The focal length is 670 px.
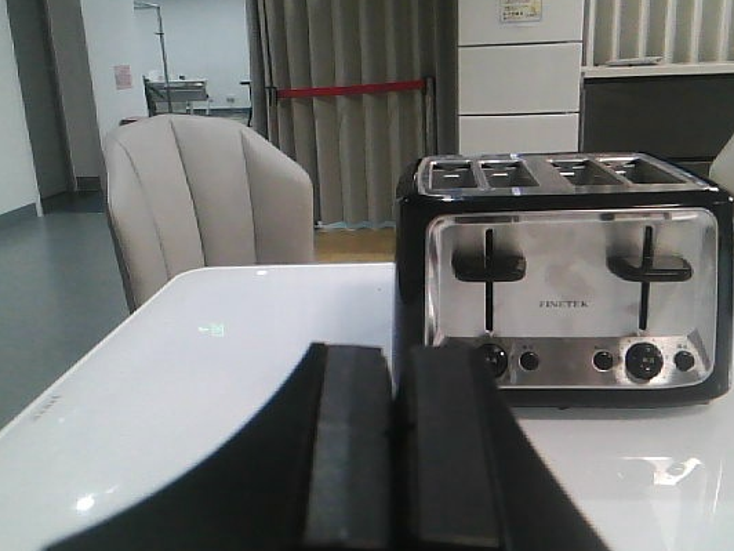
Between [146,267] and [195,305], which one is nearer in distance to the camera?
[195,305]

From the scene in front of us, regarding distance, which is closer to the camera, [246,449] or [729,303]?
[246,449]

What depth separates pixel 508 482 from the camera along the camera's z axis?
0.270 ft

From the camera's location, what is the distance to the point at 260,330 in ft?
2.41

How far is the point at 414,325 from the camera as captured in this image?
522 millimetres

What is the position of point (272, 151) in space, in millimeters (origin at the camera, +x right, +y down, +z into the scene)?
(-236, -311, 1690)

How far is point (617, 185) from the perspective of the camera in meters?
0.50

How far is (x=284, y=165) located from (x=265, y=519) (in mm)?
1636

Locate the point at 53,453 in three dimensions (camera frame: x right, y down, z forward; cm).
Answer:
(-23.3, 13.1, 52.5)

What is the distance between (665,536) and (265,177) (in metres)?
1.40

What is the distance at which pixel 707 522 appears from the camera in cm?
40.2

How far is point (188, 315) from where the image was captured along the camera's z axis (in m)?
0.79

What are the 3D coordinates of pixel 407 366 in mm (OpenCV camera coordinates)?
(7, 15, 109)

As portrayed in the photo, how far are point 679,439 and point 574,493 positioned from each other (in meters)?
0.11

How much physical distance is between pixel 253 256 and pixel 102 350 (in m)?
1.01

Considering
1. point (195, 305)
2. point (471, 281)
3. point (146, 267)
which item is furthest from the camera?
point (146, 267)

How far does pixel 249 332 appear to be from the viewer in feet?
2.42

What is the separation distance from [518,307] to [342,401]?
16.88 inches

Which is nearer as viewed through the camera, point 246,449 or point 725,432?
point 246,449

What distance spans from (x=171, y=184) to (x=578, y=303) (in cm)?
126.1

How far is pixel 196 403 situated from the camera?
58.7 centimetres

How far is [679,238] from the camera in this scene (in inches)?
19.06

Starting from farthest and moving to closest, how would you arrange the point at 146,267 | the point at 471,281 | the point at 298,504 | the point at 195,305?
the point at 146,267, the point at 195,305, the point at 471,281, the point at 298,504
